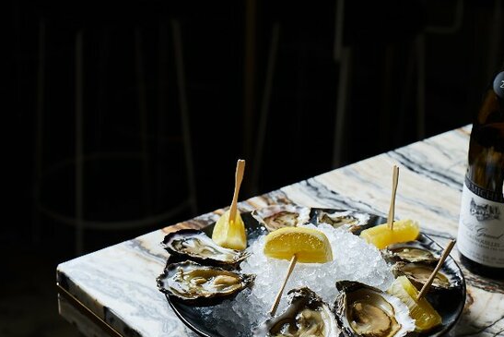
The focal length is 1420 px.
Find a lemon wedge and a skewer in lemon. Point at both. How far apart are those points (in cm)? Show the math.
Lemon wedge: pixel (298, 245), depth ≈ 128.3 cm
Skewer in lemon: pixel (418, 298), depth ≈ 125.4 cm
Gap in the image plane ≈ 11.7 cm
Depth gap = 128.3 − 125.4 = 2.9 cm
Distance = √(gap in the image plane² + depth gap²) = √(11.7² + 2.9²) = 12.1 cm
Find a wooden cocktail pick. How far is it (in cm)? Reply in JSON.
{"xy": [393, 194], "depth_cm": 135.2}
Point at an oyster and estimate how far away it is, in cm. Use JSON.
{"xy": [200, 282], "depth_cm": 129.2}
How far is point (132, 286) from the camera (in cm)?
136.1
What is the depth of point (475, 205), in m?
1.385
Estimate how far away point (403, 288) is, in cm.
126.2
